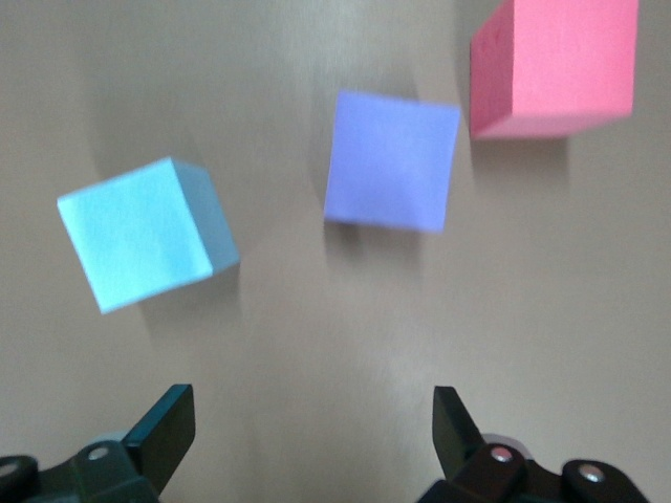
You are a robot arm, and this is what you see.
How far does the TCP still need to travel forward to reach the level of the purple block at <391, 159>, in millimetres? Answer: 41mm more.
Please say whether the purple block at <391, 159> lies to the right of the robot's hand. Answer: yes
